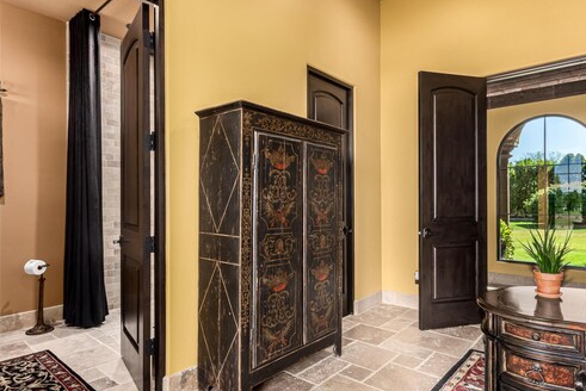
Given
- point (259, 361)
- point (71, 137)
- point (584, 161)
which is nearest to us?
point (259, 361)

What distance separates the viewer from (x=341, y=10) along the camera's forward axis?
4.04m

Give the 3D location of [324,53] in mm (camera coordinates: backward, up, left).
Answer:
(-3774, 1489, -332)

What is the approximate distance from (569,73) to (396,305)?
4.05 metres

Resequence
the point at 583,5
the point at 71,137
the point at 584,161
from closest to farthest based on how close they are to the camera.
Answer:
the point at 583,5, the point at 71,137, the point at 584,161

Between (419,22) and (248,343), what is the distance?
4.12 metres

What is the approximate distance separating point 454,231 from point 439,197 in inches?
15.9

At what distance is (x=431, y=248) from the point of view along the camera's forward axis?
3666 mm

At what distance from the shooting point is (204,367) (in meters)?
2.46

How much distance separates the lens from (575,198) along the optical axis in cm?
624

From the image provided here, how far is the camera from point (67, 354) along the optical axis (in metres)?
3.13

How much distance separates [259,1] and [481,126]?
262cm

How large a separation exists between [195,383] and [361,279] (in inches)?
89.0

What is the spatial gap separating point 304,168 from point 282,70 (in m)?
1.16

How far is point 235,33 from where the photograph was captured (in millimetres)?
2881

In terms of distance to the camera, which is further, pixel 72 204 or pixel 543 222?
pixel 543 222

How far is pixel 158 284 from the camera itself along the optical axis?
2371 mm

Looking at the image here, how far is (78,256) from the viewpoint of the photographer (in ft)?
12.6

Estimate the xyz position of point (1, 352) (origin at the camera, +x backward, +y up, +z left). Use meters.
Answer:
(-3.18, -1.37, 2.52)

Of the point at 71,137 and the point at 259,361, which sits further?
the point at 71,137

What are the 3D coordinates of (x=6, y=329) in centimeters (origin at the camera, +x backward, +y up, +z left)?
(-368, -135, 286)

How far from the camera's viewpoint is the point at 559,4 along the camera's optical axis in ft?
11.2

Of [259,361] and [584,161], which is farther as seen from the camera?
[584,161]
